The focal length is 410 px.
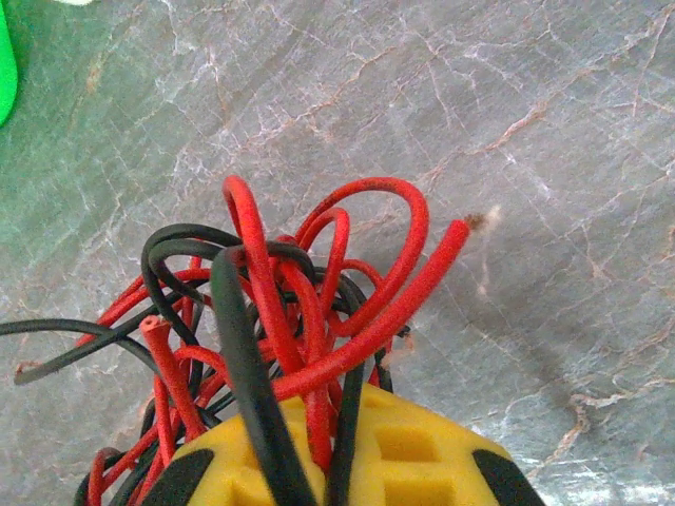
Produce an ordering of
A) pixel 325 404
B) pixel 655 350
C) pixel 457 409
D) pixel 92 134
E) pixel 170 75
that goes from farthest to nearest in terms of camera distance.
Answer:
pixel 92 134
pixel 170 75
pixel 457 409
pixel 655 350
pixel 325 404

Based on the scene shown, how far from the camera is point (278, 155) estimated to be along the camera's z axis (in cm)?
17.7

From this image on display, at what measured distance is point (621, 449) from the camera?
4.88 inches

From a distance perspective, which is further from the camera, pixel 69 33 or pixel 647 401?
pixel 69 33

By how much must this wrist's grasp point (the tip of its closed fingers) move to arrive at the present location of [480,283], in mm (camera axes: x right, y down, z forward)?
(47, -24, 49)

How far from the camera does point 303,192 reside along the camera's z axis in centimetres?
17.2

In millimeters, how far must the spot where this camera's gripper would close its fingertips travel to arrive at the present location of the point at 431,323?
64

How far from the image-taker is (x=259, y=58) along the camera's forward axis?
0.182 meters

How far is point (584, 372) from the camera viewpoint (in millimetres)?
128

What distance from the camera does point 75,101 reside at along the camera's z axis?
0.234 m

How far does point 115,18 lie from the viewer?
222 mm

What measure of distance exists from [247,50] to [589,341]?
7.04 inches

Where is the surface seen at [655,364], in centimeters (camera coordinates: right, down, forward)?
(9.3, 3.4, 12.1)

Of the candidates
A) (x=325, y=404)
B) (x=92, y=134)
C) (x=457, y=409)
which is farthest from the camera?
(x=92, y=134)

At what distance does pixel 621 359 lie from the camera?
0.125 m

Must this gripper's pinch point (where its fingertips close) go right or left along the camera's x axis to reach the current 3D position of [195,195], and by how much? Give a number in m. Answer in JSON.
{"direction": "left", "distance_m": 0.070}

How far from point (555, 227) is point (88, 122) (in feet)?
0.790

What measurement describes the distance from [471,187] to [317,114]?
0.229 ft

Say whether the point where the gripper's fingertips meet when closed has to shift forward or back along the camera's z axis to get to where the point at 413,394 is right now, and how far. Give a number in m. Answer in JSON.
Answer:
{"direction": "forward", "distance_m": 0.057}

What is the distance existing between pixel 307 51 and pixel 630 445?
0.597ft

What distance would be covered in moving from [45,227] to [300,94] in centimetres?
17.9

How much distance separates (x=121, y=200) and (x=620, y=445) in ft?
0.776

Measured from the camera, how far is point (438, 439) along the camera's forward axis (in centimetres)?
6.8

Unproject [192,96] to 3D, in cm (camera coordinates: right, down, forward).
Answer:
(-7.2, -7.4, 19.8)

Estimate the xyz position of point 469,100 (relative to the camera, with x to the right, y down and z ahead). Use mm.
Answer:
(45, -53, 145)

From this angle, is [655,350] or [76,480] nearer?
[655,350]

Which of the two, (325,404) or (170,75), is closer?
(325,404)
